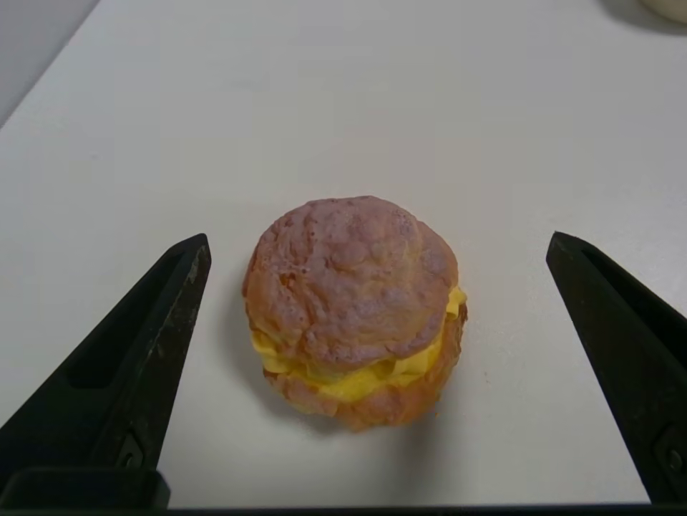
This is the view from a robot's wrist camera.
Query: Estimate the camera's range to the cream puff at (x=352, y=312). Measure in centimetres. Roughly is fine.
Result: 12 centimetres
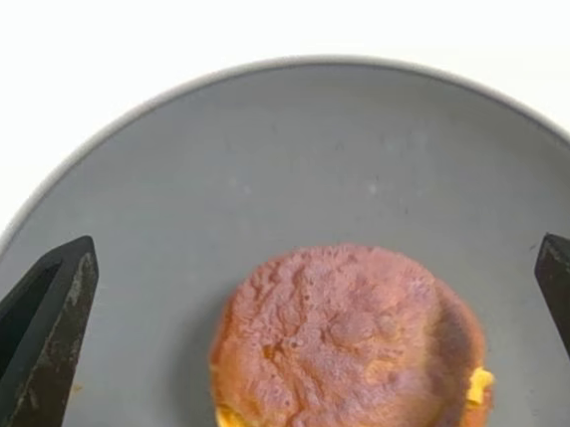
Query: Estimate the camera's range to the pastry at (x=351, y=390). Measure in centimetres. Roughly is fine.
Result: 15 centimetres
